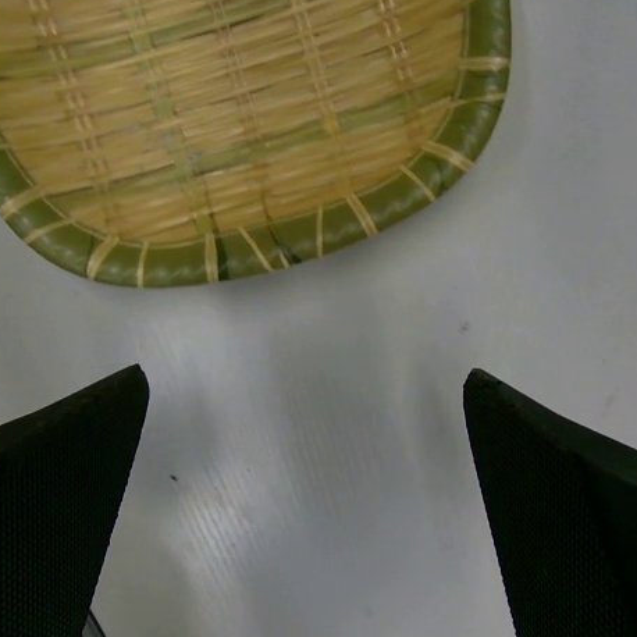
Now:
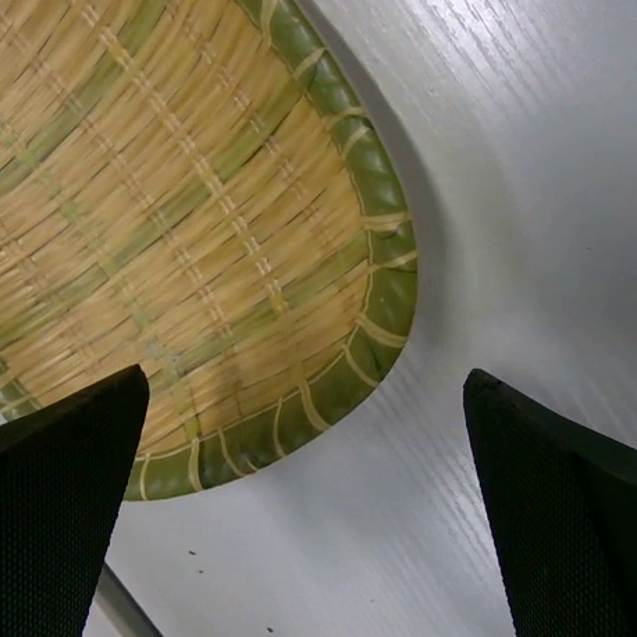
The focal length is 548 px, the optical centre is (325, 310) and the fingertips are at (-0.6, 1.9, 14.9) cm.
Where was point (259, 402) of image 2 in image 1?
[292, 209]
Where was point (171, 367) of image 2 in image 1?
[186, 165]
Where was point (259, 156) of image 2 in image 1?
out of view
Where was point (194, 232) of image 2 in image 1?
[254, 38]
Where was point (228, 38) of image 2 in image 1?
out of view
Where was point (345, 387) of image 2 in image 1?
[400, 201]
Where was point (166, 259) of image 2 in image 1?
[212, 55]
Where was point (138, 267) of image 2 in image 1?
[176, 53]
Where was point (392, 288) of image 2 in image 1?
[477, 119]
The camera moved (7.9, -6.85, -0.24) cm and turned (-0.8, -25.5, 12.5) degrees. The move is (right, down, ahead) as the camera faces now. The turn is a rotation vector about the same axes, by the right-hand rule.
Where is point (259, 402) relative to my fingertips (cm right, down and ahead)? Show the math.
In image 1: (292, 209)
Lens distortion: small
Corrected for the turn = (292, 209) rotated by (0.8, 25.5, -12.5) degrees = (520, 176)
Shift in x = 520 - 259 = 261 px
Pixels from centre = 520 - 325 = 195 px
Depth = (focal length × move right - pixels from centre × move ahead) / shift = (548 × 7.9 - 195 × (-0.24)) / 261 = (4329.2 - (-46.8)) / 261 = 4376 / 261 = 16.8 cm
Right of the camera = (x - centre x) × depth / focal length = (259 - 325) × 16.8 / 548 = -2.0 cm
Down from the camera = (y - centre y) × depth / focal length = (402 - 310) × 16.8 / 548 = 2.8 cm
Offset = (right, down, depth) - fingertips = (-2.0, 2.8, 16.8) - (-0.6, 1.9, 14.9) = (-1.4, 0.9, 1.9) cm
Between the fingers? no
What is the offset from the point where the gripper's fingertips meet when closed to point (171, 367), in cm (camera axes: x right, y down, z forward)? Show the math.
In image 1: (186, 165)
Lens distortion: small
Corrected for the turn = (186, 165) rotated by (0.8, 25.5, -12.5) degrees = (404, 167)
Shift in x = 404 - 171 = 233 px
Pixels from centre = 404 - 325 = 79 px
Depth = (focal length × move right - pixels from centre × move ahead) / shift = (548 × 7.9 - 79 × (-0.24)) / 233 = (4329.2 - (-18.96)) / 233 = 4348.16 / 233 = 18.7 cm
Right of the camera = (x - centre x) × depth / focal length = (171 - 325) × 18.7 / 548 = -5.3 cm
Down from the camera = (y - centre y) × depth / focal length = (367 - 310) × 18.7 / 548 = 1.9 cm
Offset = (right, down, depth) - fingertips = (-5.3, 1.9, 18.7) - (-0.6, 1.9, 14.9) = (-4.7, 0.0, 3.8) cm
Between the fingers? no
